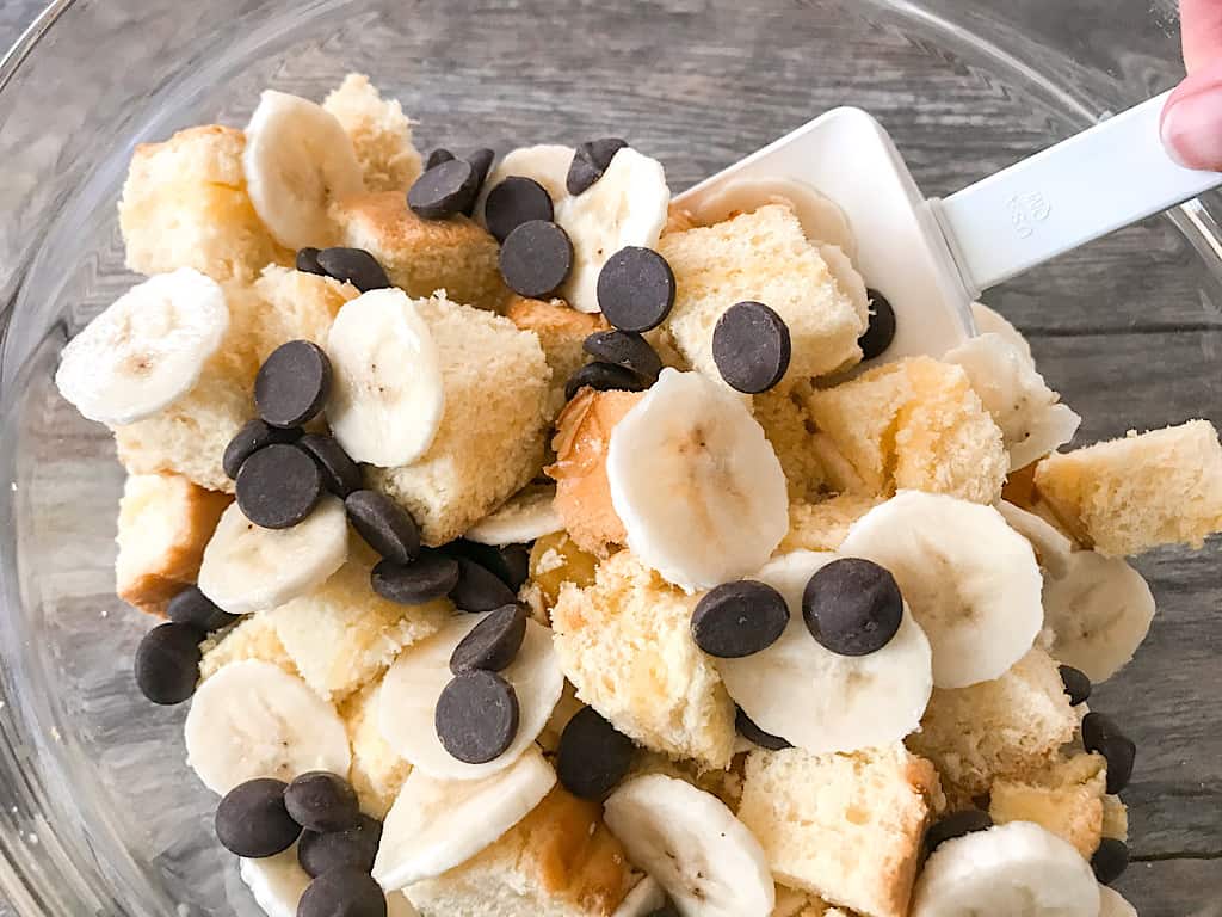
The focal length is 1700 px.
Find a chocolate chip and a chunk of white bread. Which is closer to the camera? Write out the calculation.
Chocolate chip: at (852, 607), depth: about 24.2 cm
Chunk of white bread: at (474, 423), depth: about 26.9 cm
Compare the depths: 24.2 < 26.9
Answer: chocolate chip
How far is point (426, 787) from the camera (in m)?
0.262
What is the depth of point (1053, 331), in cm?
34.1
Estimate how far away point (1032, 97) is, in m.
0.341
